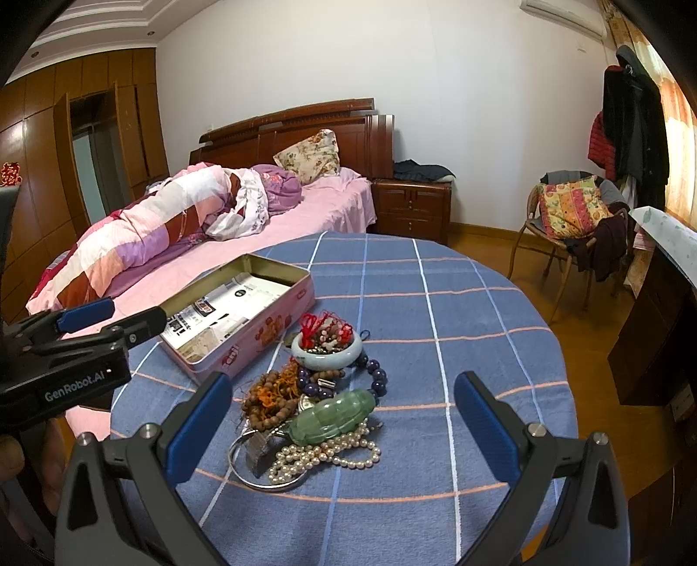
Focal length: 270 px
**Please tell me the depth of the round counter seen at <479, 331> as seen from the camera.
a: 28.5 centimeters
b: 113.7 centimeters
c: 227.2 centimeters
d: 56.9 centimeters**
a

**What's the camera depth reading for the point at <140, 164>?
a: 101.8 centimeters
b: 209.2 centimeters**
b

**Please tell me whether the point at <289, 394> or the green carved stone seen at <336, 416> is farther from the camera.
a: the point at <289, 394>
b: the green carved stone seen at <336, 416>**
a

